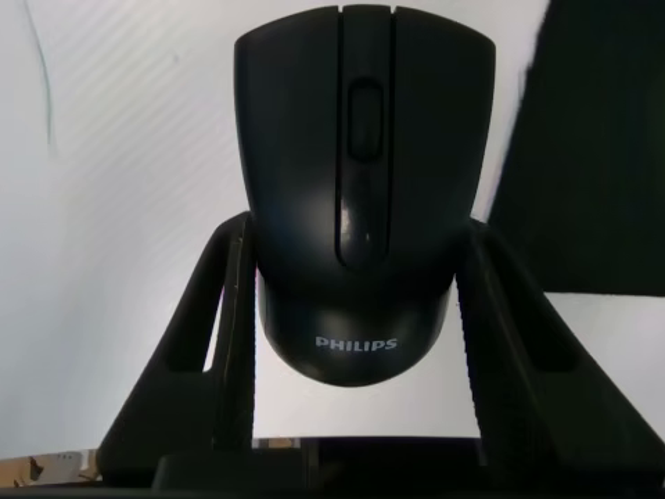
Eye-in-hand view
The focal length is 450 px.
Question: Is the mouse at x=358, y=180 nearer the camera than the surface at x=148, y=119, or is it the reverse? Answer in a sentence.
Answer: The mouse at x=358, y=180 and the surface at x=148, y=119 differ in depth, and the closer of them is the mouse at x=358, y=180.

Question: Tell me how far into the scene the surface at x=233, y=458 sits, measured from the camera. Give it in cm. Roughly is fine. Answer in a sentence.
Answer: The distance from the camera to the surface at x=233, y=458 is 6 cm.

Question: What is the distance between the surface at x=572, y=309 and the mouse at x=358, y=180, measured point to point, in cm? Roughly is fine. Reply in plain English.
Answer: Straight-line distance, the surface at x=572, y=309 to the mouse at x=358, y=180: 22 cm.

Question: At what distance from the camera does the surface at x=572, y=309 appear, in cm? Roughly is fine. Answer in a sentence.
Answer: The surface at x=572, y=309 lies at roughly 27 cm from the camera.

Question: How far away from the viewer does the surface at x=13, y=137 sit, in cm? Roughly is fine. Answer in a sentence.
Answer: The distance between the camera and the surface at x=13, y=137 comes out to 19 cm.

